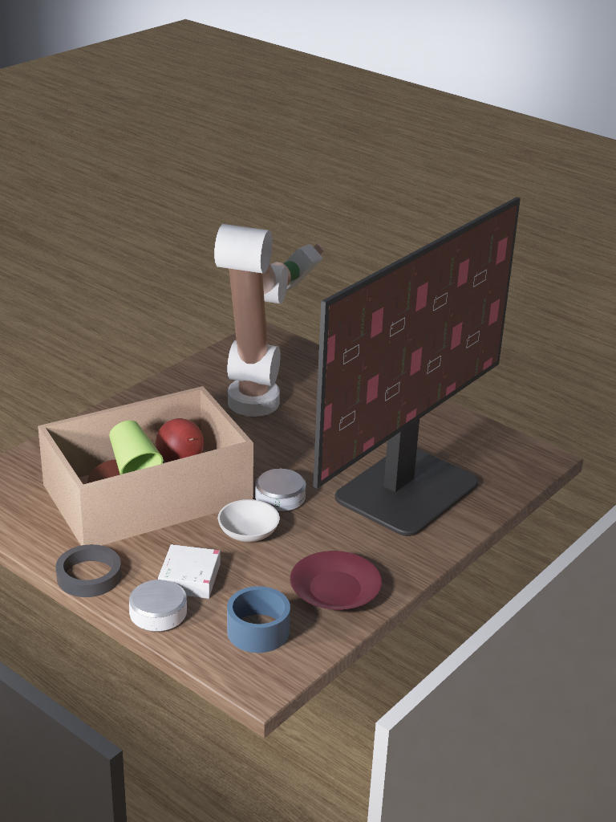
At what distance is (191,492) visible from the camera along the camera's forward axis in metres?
2.11

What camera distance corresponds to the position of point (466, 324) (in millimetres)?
2166

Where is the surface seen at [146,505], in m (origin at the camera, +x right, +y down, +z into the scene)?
(-0.260, 0.152, 2.078)

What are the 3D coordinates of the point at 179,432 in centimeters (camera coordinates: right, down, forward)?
(-21.6, 3.6, 217.1)

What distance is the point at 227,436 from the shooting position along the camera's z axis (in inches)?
86.49

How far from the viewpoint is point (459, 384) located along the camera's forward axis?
87.61 inches

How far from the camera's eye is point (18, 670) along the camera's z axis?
122.22 inches

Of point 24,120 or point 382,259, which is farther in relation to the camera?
point 24,120

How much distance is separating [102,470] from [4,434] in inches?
75.08

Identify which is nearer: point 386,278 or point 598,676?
point 386,278

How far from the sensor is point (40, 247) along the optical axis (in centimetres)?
510.5

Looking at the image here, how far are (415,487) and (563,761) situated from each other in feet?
1.73

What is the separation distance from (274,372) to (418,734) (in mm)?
921

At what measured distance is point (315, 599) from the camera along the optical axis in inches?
77.50

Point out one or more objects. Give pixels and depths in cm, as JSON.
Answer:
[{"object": "can", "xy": [281, 489], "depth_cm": 216.2}, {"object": "cup", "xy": [133, 448], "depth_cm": 208.7}]

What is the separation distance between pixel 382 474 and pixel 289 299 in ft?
8.54

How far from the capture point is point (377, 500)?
7.173ft

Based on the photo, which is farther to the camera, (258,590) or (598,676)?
(598,676)
